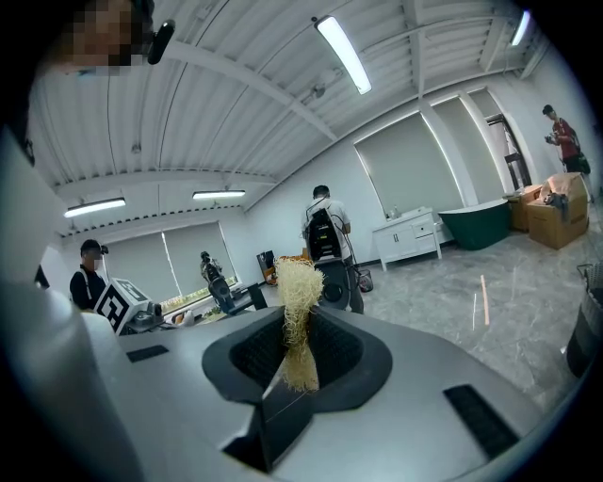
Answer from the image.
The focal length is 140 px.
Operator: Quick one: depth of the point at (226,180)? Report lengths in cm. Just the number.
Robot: 263.8
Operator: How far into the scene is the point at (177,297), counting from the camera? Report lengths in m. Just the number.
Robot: 2.939
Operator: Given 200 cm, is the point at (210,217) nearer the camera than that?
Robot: No.
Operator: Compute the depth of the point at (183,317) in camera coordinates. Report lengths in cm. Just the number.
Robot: 239.7
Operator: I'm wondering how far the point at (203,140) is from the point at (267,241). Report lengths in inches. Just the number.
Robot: 134.6
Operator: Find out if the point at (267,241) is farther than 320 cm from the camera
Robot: Yes.
